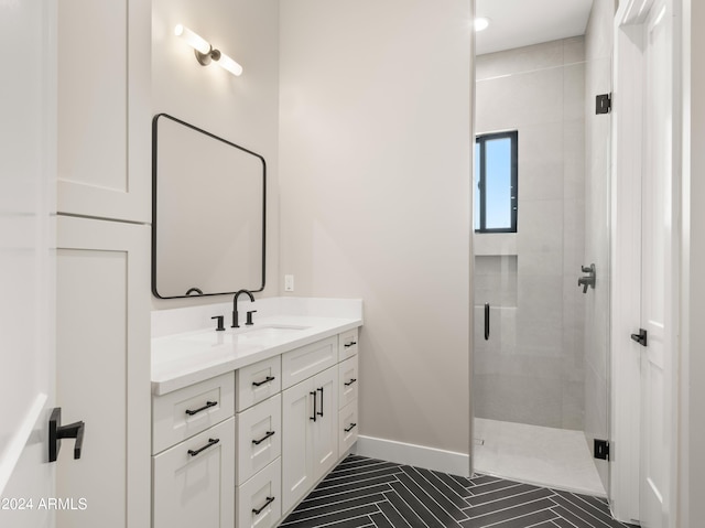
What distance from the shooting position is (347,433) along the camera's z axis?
2379mm

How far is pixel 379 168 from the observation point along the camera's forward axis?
99.3 inches

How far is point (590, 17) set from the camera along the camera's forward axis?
2.77m

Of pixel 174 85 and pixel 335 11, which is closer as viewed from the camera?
pixel 174 85

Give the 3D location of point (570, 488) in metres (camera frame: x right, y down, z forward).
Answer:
(1.13, 1.16, 2.16)

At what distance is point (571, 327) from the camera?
2643 millimetres

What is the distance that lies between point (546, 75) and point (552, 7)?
1.93 ft

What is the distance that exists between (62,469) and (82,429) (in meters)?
0.25

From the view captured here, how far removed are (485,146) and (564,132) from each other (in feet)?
1.59

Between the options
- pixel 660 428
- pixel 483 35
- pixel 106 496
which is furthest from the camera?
pixel 483 35

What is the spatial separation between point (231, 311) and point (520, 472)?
1.85m

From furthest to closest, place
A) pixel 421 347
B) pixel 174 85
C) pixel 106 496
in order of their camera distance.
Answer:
pixel 421 347, pixel 174 85, pixel 106 496

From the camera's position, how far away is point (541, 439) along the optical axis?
8.73 ft

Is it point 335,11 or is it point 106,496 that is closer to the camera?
point 106,496

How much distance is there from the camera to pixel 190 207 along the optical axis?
210 centimetres

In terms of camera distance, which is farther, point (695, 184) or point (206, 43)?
point (206, 43)

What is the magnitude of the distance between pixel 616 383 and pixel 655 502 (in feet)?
1.56

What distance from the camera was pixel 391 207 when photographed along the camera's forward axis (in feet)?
8.17

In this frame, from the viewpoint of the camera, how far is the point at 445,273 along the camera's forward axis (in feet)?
7.77

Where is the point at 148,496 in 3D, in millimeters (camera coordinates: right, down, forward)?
(-510, 580, 1041)

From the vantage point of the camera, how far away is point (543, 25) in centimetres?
296

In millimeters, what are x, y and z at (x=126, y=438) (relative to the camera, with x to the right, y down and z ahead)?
(-526, 405, 969)

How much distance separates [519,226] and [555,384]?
1045mm
